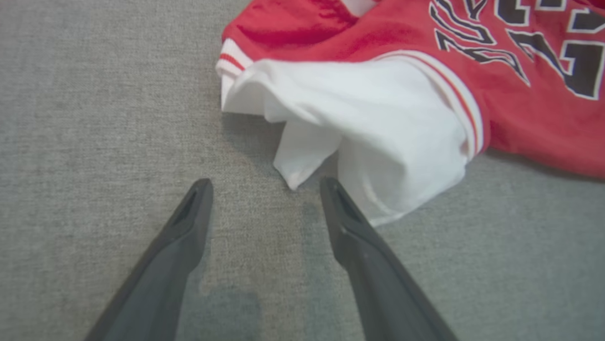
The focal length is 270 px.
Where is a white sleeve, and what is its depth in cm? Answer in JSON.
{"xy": [367, 109], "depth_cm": 8.7}
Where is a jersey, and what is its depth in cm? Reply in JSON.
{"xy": [508, 24], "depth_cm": 19.9}
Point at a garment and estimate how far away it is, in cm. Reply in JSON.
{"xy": [421, 59], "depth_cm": 11.0}
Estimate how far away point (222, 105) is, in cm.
10.5
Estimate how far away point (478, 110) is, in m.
0.12
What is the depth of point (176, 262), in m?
0.07
